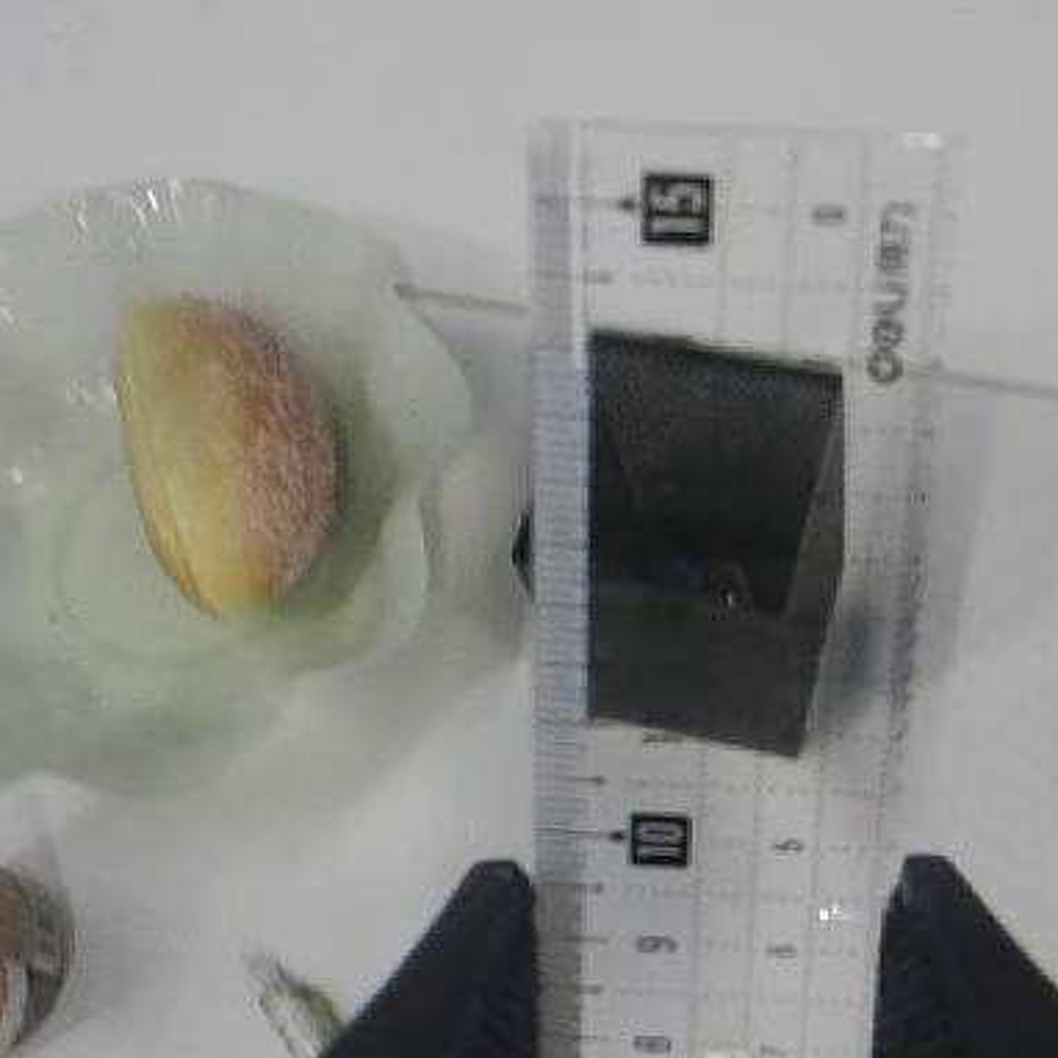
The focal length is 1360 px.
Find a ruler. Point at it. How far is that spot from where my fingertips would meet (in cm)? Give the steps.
Where the fingertips would meet: at (701, 896), depth ≈ 12.1 cm
Ruler: at (713, 873), depth ≈ 11.3 cm
Forward = object depth − fingertip depth = 11.3 − 12.1 = -0.8 cm
Right of the fingertips ≈ 0.1 cm
Down from the fingertips ≈ -0.4 cm
Total distance = √(forward² + right² + down²) = √((-0.8)² + 0.1² + (-0.4)²) = 0.9 cm
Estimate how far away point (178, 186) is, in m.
0.47
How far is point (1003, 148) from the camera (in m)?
0.52
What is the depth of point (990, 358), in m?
0.48
